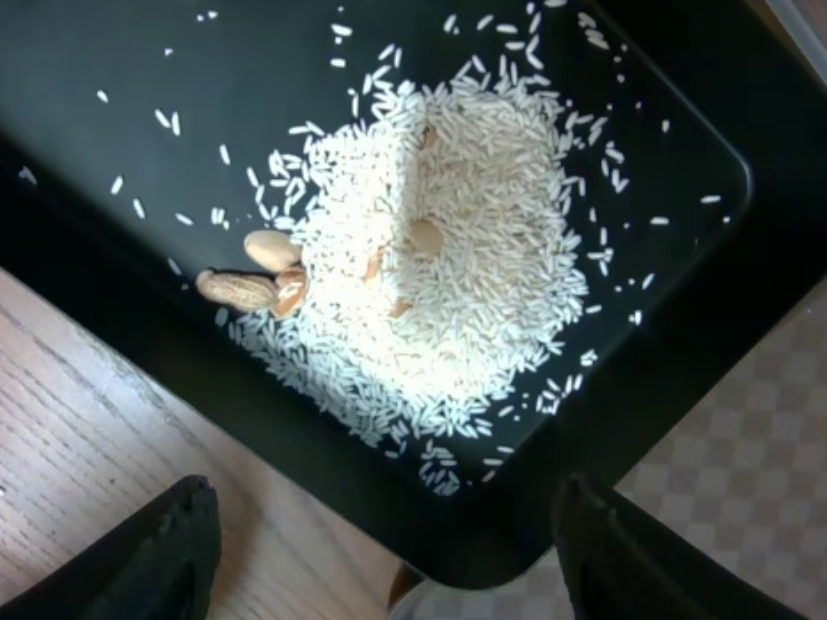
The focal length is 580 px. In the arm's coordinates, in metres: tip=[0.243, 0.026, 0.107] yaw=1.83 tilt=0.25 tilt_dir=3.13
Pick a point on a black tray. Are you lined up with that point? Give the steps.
Black tray: pixel (43, 87)
Where the gripper would land: (358, 328)
Offset right in the image ≈ -0.102 m
Offset up in the image ≈ 0.080 m
Image right, in the arm's axes = (cos(yaw), sin(yaw)) = (cos(1.83), sin(1.83)) = (-0.256, 0.967)
Image up, in the arm's axes = (-sin(yaw), cos(yaw)) = (-0.967, -0.256)
Move = offset right × image right + offset up × image up = -0.102 × (-0.256, 0.967) + 0.080 × (-0.967, -0.256) = (-0.051, -0.119) m
Goal = tip + move = (0.243, 0.026) + (-0.051, -0.119) = (0.192, -0.093) m
Length of the move = √((-0.051)² + (-0.119)²) = 0.129 m
Lined up (within 0.02 m)? 0.129 ≥ 0.02, so no
